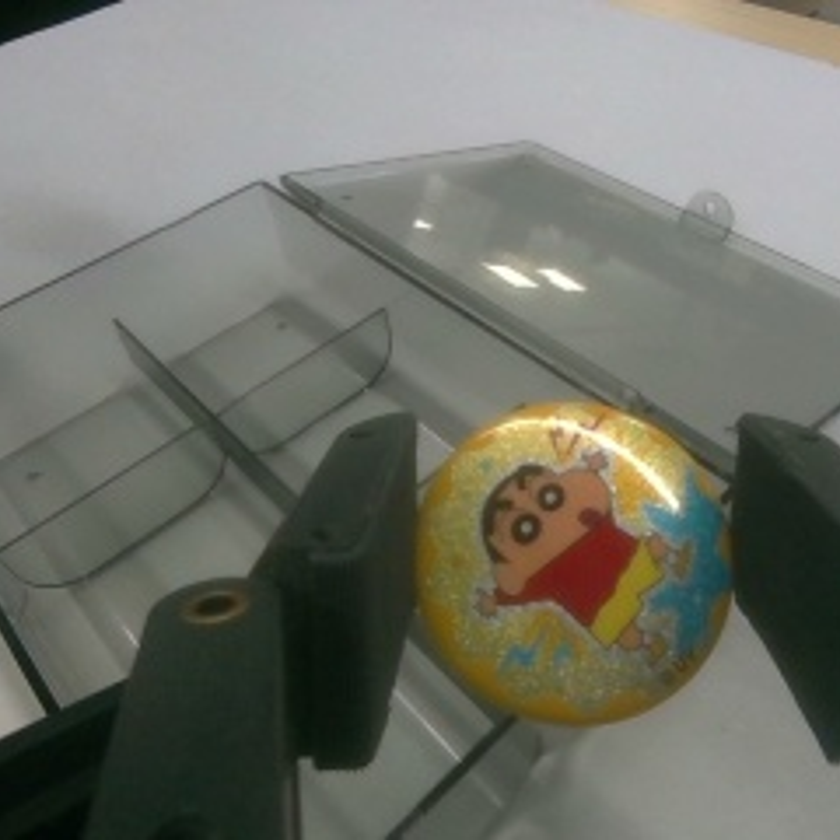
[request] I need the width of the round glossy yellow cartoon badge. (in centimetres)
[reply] 3.6 centimeters.
